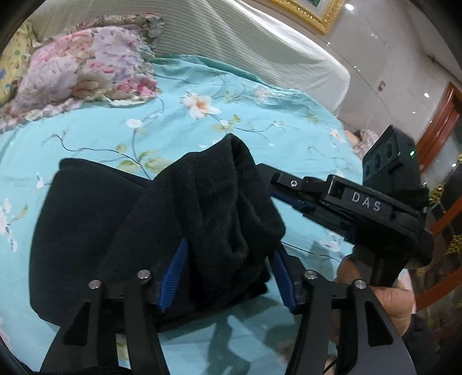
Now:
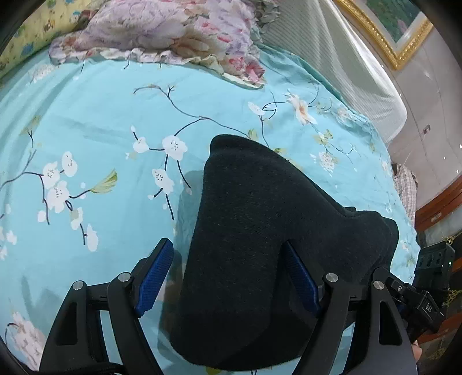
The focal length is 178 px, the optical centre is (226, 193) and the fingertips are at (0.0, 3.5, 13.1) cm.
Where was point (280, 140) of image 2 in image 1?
[154, 143]
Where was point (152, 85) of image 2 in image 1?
[53, 134]
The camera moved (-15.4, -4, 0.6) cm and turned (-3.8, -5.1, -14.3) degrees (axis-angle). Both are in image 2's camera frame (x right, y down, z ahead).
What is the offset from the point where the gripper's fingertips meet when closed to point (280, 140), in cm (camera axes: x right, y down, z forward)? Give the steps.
Same point in image 1: (154, 143)
Lens distortion: too large to triangulate
Depth ≈ 26.3 cm
Right of the camera ≈ 8.4 cm
Down from the camera ≈ -8.4 cm
From the fingertips = (right, down, depth) - fingertips = (8.4, -8.4, 26.3) - (0.0, 3.5, 13.1) = (8.4, -11.9, 13.2) cm
Between the fingers? no
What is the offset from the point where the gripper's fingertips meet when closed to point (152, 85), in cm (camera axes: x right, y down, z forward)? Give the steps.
Same point in image 1: (53, 134)
Lens distortion: too large to triangulate
Depth ≈ 20.0 cm
Right of the camera ≈ -10.4 cm
Down from the camera ≈ -15.3 cm
From the fingertips = (right, down, depth) - fingertips = (-10.4, -15.3, 20.0) - (0.0, 3.5, 13.1) = (-10.4, -18.8, 6.9) cm
Between the fingers? no
